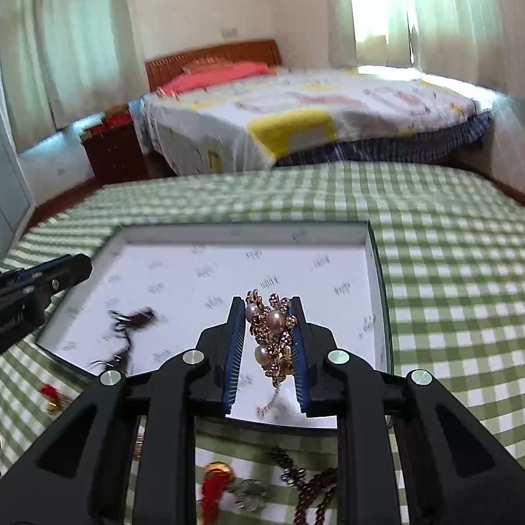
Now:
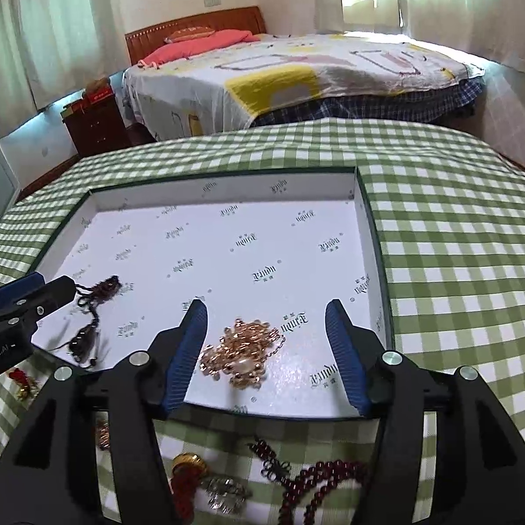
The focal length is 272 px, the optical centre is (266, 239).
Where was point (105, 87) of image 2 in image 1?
[124, 113]
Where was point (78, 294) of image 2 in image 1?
[114, 319]
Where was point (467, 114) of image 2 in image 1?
[476, 147]
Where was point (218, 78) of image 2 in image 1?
[239, 119]
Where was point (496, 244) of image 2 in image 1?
[490, 284]
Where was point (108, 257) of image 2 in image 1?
[141, 289]
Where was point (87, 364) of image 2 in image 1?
hidden
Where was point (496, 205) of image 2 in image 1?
[494, 248]
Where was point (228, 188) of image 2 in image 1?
[253, 233]
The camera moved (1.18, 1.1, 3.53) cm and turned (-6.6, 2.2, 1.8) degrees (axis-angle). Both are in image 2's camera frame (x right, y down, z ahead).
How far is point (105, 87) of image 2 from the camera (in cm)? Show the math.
Same point in image 1: (124, 113)
Lens distortion: too large to triangulate
Estimated depth ≈ 161.0 cm
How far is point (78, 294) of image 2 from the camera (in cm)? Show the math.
Same point in image 1: (114, 319)
Lens distortion: too large to triangulate
Estimated depth ≈ 21.9 cm
